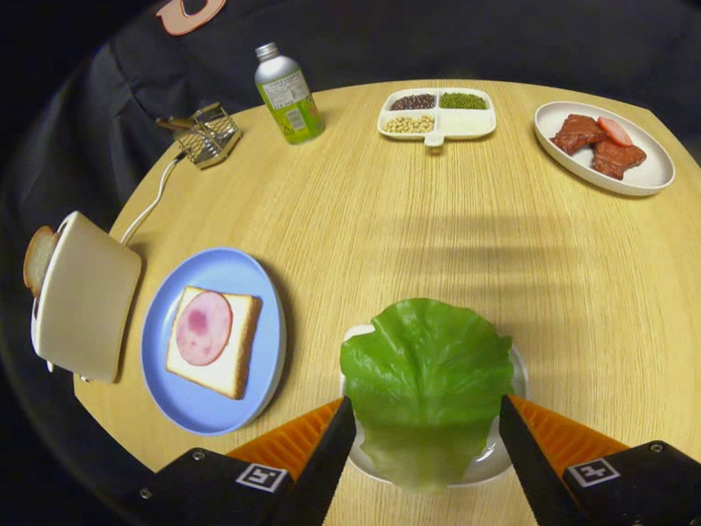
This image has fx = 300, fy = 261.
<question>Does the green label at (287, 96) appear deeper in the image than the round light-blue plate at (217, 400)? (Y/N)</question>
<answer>Y</answer>
